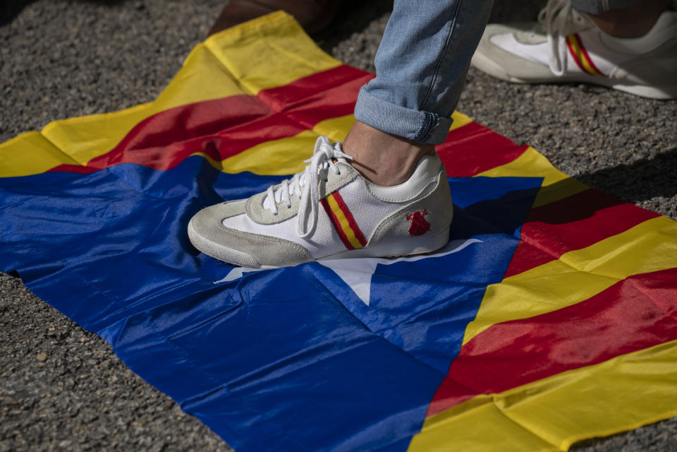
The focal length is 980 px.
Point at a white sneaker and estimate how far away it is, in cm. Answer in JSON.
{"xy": [330, 217], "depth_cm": 106.4}
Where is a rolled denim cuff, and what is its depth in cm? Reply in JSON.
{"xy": [401, 119], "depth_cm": 99.6}
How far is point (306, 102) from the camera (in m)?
1.450
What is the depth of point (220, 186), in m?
1.269
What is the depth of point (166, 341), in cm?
101.3
